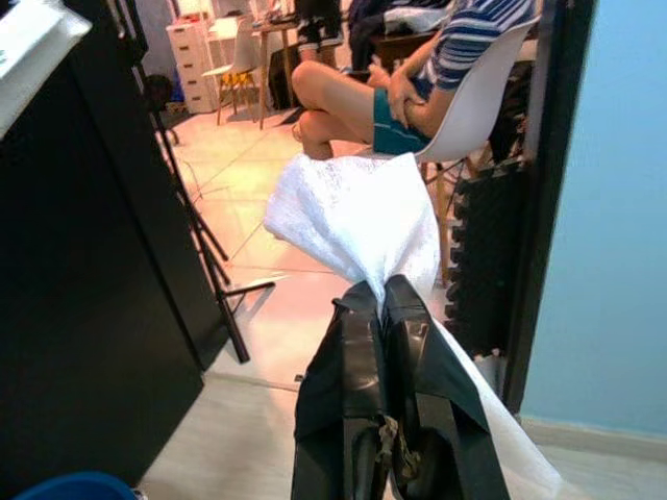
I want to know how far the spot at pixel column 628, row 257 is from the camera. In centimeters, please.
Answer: 62.8cm, roughly.
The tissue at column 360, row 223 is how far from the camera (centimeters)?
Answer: Around 10.8cm.
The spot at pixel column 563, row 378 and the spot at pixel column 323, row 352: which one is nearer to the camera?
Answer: The closer one is the spot at pixel column 323, row 352.
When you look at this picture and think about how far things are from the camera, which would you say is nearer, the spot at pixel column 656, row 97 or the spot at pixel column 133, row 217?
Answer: The closer one is the spot at pixel column 656, row 97.
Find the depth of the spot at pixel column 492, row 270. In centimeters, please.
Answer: Estimated at 87.3cm.
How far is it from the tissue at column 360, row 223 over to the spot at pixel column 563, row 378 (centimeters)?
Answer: approx 84.9cm
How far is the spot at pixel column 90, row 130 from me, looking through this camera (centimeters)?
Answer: The camera is 77.8cm from the spot at pixel column 90, row 130.
